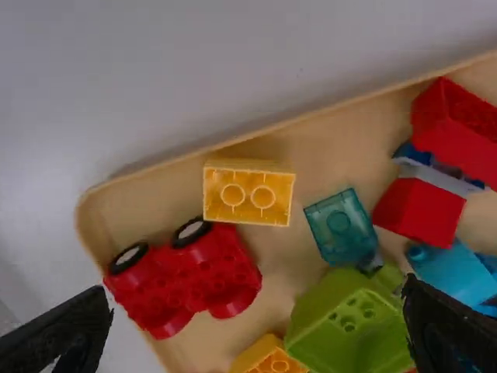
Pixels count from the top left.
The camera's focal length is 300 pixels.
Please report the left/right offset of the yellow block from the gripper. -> left 0.4 centimetres
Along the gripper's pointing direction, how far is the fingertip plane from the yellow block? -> 7.8 centimetres
